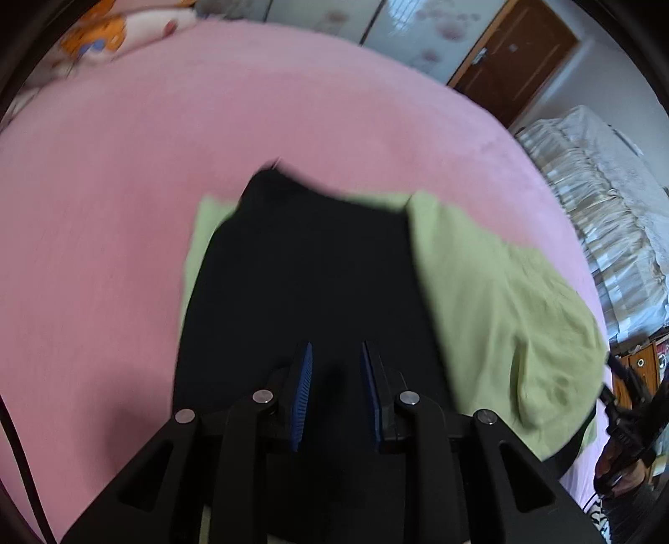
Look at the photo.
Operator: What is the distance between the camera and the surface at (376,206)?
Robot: ~23.1 cm
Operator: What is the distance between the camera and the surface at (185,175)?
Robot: ~19.1 cm
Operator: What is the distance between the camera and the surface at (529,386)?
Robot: ~17.4 cm
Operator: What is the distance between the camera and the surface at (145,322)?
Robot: ~13.1 cm
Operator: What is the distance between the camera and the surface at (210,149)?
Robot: ~21.4 cm
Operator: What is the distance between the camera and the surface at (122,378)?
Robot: ~10.9 cm
